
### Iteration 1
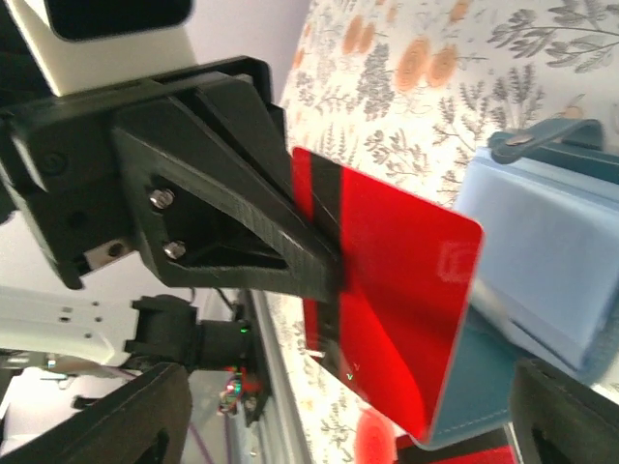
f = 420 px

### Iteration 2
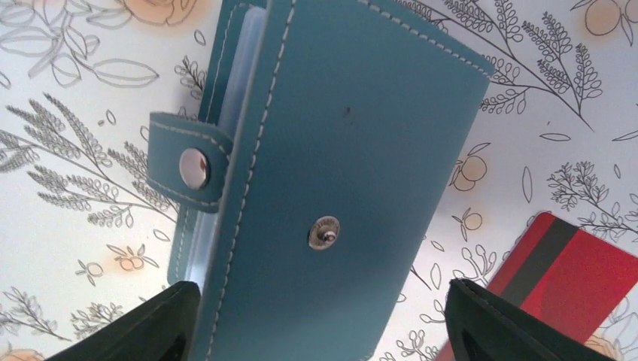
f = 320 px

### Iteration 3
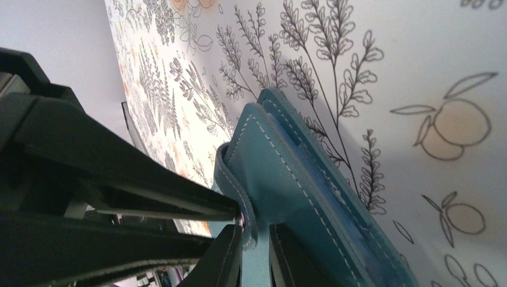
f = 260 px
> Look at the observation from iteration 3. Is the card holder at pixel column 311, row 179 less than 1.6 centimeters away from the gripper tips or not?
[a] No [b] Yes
[a] No
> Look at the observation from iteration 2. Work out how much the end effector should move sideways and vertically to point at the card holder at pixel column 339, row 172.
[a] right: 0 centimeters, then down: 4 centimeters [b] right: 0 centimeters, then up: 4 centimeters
[b] right: 0 centimeters, then up: 4 centimeters
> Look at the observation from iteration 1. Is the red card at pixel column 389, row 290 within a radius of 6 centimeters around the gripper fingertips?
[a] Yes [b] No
[a] Yes
